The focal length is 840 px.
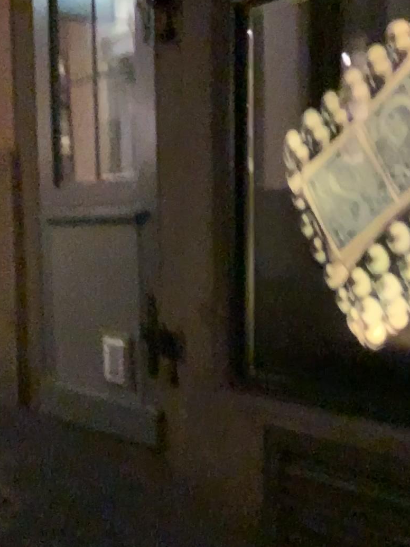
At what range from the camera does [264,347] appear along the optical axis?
8.61 ft

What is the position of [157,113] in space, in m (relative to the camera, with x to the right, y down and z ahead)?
(-0.16, -0.54, 2.89)

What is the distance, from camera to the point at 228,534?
258 centimetres

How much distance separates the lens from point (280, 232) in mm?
2643

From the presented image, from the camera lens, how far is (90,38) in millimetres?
3316

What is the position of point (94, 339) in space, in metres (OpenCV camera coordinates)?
(-0.43, 0.26, 3.29)

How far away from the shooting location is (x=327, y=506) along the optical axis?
223cm

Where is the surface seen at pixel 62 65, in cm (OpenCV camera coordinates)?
(-57, -83, 347)

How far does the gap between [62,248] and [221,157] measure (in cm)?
109

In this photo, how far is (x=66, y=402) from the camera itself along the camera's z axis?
3491mm

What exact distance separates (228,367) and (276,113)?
79 cm

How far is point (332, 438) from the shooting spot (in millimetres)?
2219

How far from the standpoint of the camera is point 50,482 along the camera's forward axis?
10.0 ft

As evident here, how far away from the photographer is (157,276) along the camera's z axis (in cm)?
295
